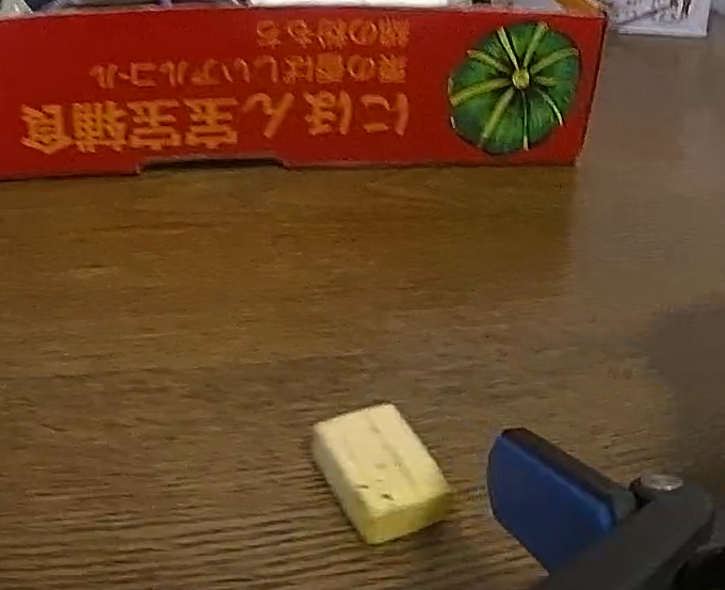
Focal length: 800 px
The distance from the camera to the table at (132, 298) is 10 in.
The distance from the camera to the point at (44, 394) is 8 in.
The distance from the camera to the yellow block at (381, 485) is 7 in.
